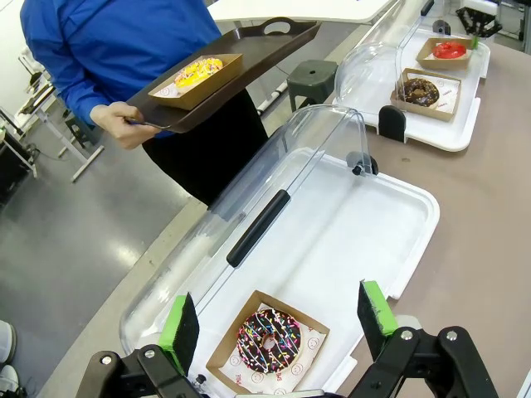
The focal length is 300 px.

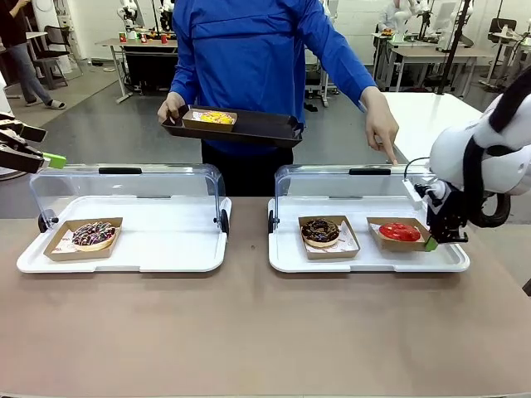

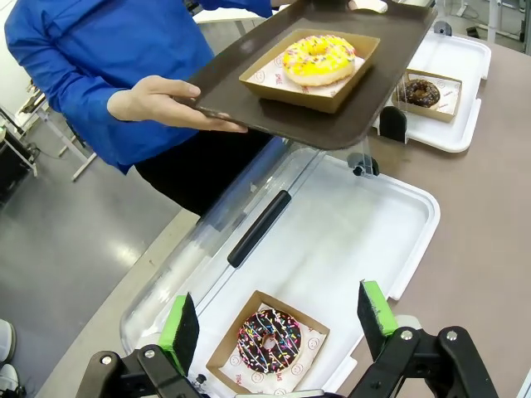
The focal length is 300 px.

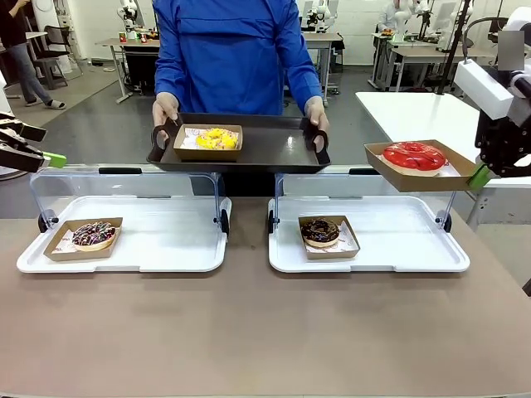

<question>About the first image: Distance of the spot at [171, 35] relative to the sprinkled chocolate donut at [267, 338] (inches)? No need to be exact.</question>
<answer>24 inches</answer>
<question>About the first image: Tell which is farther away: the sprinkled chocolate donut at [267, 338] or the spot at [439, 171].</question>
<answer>The spot at [439, 171]</answer>
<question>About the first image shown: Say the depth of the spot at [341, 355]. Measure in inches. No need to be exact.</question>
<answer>14 inches</answer>
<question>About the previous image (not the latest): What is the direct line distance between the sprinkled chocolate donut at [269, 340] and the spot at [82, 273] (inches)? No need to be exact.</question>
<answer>82 inches</answer>
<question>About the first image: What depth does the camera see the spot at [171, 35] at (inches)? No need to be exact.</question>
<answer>22 inches</answer>
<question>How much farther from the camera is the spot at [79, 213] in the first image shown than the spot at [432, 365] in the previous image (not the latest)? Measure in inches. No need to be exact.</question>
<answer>88 inches</answer>
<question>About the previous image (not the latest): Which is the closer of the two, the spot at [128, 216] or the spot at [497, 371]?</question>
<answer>The spot at [497, 371]</answer>
